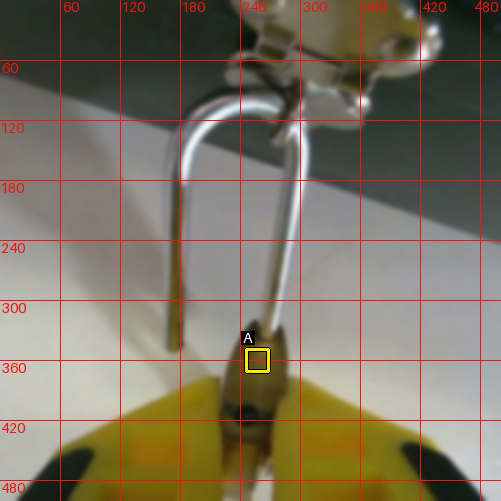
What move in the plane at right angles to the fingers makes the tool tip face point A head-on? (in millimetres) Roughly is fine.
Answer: 2 mm right and 14 mm up.
